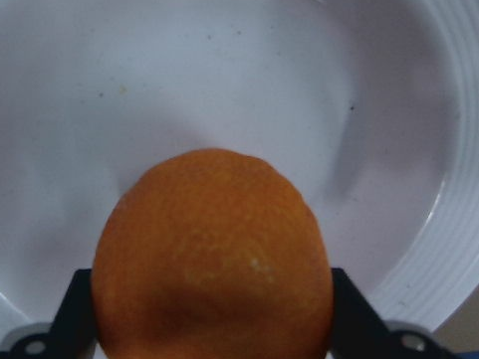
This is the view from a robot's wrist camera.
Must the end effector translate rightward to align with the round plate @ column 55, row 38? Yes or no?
No

